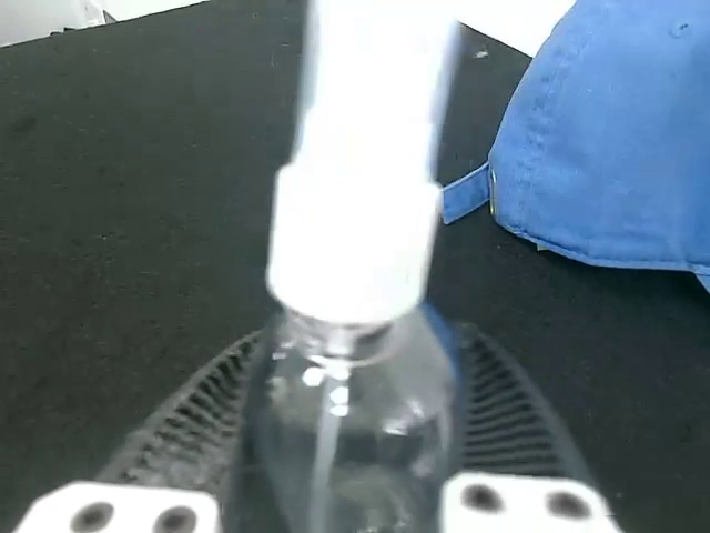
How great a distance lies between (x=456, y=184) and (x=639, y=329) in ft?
0.35

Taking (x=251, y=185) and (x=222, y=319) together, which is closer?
(x=222, y=319)

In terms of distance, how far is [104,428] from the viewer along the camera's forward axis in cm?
16.7

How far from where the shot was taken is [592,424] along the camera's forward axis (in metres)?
0.18

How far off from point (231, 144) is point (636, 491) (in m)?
0.22

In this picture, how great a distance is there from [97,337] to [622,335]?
0.660ft

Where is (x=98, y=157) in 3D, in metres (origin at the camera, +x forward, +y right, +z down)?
(0.246, -0.122, -0.050)

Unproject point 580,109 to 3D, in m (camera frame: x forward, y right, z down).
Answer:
(0.202, 0.093, -0.060)

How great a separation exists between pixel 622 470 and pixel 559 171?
118 millimetres

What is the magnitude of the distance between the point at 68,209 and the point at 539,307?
208mm

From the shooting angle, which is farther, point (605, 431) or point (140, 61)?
point (140, 61)

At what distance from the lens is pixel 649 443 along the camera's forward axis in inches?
6.81

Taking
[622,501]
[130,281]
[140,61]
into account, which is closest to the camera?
[622,501]

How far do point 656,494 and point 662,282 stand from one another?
0.09 m

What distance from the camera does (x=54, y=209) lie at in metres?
0.23

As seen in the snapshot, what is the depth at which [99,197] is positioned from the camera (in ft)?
0.75

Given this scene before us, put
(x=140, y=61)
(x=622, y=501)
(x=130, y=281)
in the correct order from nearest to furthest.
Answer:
(x=622, y=501) < (x=130, y=281) < (x=140, y=61)

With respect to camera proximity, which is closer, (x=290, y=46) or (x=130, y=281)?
(x=130, y=281)

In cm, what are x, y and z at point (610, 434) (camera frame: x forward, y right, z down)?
(17.4, 9.1, 6.0)

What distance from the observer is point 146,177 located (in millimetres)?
239

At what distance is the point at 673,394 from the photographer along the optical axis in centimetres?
18.4

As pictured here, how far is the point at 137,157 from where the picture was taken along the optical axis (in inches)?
9.74

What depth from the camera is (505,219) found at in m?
0.24
